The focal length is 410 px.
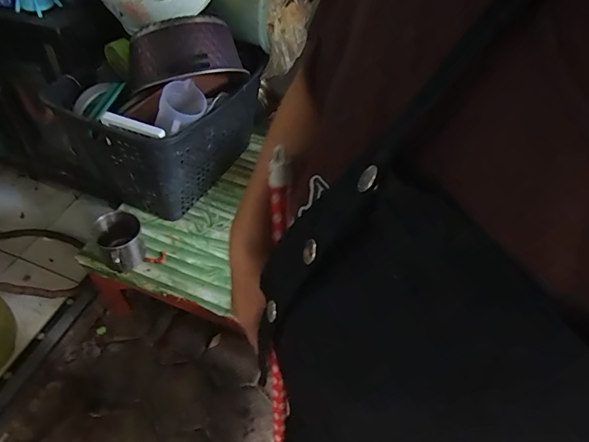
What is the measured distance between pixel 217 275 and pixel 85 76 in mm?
626

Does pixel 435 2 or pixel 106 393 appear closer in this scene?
pixel 435 2

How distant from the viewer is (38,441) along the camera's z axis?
105.0 centimetres

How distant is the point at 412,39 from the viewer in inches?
10.21

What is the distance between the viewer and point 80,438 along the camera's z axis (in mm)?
1072

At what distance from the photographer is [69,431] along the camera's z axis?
108.1cm

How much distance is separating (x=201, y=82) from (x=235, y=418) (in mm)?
935

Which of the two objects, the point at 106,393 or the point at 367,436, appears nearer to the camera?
the point at 367,436

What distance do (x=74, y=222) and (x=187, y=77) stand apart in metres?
0.807

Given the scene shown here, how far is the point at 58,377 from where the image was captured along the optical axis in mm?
1139

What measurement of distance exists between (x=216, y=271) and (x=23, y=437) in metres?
0.682

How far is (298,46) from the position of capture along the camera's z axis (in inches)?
45.14

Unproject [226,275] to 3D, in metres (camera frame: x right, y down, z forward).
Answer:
(-0.184, 0.145, 1.091)

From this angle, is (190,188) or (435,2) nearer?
(435,2)

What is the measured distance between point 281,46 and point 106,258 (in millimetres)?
732

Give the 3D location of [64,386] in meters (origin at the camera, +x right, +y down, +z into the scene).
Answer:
(-0.664, 0.479, 1.134)

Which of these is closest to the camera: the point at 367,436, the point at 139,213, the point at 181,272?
the point at 367,436

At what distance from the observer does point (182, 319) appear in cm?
127.8

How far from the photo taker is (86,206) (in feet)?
4.784

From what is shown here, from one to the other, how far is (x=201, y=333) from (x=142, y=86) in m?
0.761

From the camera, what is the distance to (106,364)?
1200mm

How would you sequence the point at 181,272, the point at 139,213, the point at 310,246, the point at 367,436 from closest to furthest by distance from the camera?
the point at 367,436
the point at 310,246
the point at 181,272
the point at 139,213

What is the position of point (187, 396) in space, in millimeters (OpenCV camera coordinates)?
(-317, 520, 1196)
